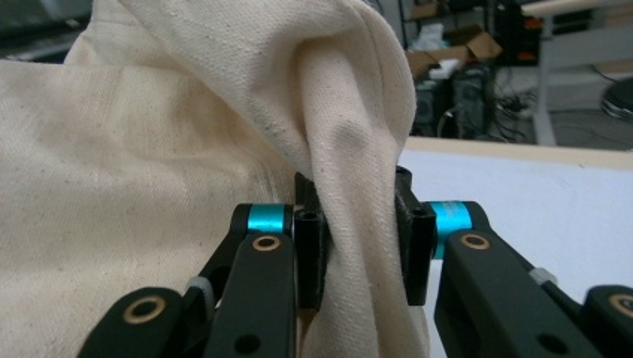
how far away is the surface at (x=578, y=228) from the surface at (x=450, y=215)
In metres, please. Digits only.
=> 0.287
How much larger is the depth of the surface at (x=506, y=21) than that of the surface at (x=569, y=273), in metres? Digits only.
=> 2.073
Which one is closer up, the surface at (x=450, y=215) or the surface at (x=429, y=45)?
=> surface at (x=450, y=215)
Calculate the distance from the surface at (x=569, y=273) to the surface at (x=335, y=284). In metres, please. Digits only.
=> 0.261
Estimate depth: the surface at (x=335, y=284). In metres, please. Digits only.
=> 0.083
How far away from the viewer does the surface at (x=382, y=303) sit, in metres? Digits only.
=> 0.086
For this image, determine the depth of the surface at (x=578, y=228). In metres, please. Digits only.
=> 0.286
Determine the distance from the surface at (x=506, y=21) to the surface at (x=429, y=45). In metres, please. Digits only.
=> 0.542
